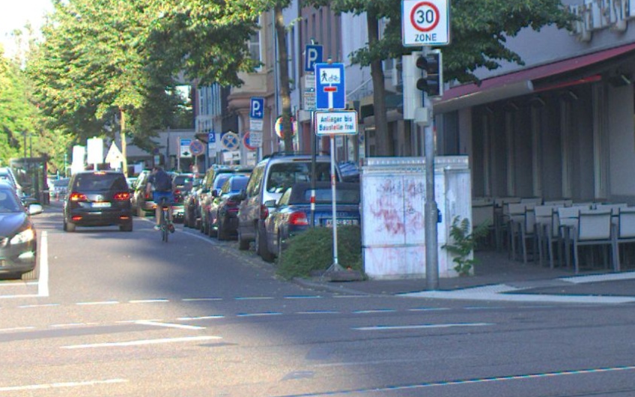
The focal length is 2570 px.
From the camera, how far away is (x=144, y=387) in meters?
17.2

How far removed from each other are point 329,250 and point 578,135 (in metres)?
7.39

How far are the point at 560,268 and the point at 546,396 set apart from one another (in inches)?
799

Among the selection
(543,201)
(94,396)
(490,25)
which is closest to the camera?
(94,396)

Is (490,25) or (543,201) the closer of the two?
(490,25)

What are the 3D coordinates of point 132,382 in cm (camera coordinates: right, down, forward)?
(-128, 126, 1772)

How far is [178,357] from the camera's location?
793 inches

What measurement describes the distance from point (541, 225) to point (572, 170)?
8.89 feet

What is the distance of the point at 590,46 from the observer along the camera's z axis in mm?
41035

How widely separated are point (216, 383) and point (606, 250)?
20.3 m

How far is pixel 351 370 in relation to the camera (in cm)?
1820

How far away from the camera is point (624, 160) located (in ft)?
130

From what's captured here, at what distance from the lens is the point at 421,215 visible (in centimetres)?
3495

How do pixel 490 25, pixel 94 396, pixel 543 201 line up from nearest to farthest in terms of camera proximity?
1. pixel 94 396
2. pixel 490 25
3. pixel 543 201

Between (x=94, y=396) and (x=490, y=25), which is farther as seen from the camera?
(x=490, y=25)

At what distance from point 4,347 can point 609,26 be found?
1841 cm

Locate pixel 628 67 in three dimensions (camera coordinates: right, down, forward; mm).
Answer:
(4214, -1766, 34924)

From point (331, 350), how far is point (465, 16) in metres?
12.3

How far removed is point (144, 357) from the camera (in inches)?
795

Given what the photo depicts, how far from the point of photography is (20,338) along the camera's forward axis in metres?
23.3

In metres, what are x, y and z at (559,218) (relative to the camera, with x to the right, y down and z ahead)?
(3.59, 0.29, 38.14)

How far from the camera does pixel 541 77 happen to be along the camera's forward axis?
38.8 metres
